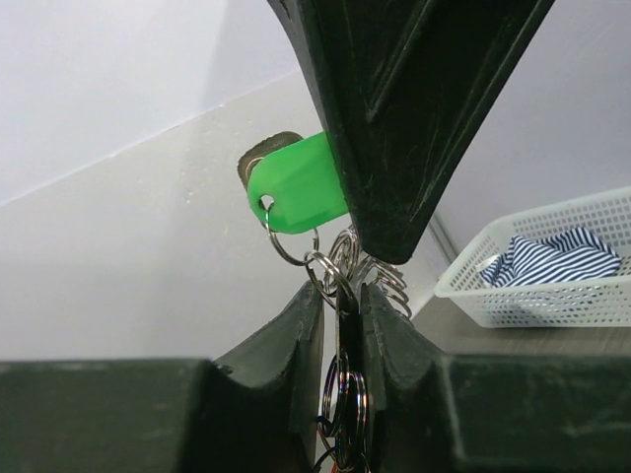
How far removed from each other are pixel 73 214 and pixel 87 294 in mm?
123

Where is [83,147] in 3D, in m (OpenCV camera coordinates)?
(-0.360, -0.139, 0.691)

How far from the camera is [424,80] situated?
10.0 cm

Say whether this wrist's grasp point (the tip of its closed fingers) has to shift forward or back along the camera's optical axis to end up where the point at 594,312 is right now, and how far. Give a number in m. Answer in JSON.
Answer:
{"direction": "forward", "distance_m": 0.400}

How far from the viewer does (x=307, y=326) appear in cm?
10.0

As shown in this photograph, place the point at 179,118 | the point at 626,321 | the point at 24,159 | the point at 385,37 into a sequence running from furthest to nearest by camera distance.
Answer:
the point at 179,118 → the point at 24,159 → the point at 626,321 → the point at 385,37

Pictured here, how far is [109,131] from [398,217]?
719 millimetres

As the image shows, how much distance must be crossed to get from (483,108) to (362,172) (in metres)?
0.03

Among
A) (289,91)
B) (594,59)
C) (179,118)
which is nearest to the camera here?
(594,59)

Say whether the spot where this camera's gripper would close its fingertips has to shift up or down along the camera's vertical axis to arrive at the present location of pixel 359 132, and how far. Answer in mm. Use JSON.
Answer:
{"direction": "up", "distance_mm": 44}

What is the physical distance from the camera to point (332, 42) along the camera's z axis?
9.6cm

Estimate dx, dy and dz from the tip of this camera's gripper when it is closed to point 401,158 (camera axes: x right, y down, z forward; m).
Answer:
(0.012, -0.038, -0.046)

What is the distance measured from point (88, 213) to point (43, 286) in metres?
0.12

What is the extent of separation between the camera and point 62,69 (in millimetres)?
689

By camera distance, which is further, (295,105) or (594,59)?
(295,105)

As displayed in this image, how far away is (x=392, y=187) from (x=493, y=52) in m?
0.04

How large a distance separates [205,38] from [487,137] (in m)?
0.56

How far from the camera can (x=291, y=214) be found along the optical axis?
10.8cm

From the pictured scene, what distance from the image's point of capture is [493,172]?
0.82 meters

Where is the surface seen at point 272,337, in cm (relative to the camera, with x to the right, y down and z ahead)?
(-0.9, 2.2, 9.2)

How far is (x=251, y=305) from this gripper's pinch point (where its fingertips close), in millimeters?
655

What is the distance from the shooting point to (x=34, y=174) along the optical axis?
25.83 inches

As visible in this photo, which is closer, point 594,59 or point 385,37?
point 385,37

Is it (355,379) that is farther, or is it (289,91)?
(289,91)

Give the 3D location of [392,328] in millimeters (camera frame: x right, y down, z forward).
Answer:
(18, 21, 96)

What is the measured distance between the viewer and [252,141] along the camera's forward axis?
82.5cm

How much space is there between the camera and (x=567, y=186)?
726 millimetres
